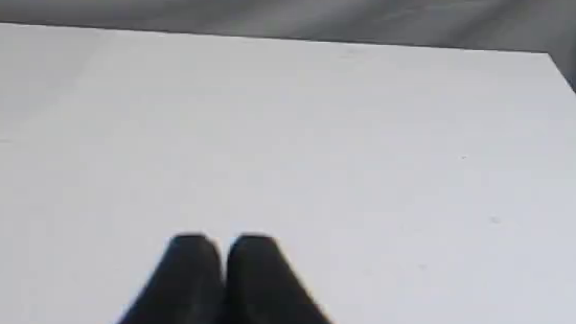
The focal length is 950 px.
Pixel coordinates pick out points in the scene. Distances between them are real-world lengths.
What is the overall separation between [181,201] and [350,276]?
0.335 feet

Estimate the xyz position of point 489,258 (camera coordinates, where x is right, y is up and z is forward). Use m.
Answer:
(0.102, -0.048, 0.501)

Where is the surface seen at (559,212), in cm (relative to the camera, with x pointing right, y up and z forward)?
(15.0, -2.7, 54.6)

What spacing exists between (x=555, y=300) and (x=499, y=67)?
26.5 centimetres

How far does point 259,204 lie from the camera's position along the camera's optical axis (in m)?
0.522

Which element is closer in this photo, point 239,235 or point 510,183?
point 239,235

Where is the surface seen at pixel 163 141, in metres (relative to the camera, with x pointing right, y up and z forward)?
(-0.074, 0.012, 0.568)

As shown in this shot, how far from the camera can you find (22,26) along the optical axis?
68.6 cm

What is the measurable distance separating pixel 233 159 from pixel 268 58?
0.471 ft

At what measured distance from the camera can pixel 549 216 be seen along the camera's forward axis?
0.540m

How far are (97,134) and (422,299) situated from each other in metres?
0.220

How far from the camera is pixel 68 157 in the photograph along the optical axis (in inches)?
21.32

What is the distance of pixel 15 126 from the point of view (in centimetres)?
56.5

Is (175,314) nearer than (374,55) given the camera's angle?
Yes

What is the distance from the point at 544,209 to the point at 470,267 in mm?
77

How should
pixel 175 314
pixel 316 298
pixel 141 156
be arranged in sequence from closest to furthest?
pixel 175 314, pixel 316 298, pixel 141 156

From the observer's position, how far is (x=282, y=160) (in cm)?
56.3

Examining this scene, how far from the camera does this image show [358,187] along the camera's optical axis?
1.792 feet

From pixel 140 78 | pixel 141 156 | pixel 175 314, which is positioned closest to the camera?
pixel 175 314

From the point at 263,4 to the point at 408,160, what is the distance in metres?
0.719

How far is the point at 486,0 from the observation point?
1319 millimetres

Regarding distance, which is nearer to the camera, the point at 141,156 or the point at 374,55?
the point at 141,156

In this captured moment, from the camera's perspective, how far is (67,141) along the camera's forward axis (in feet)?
1.828
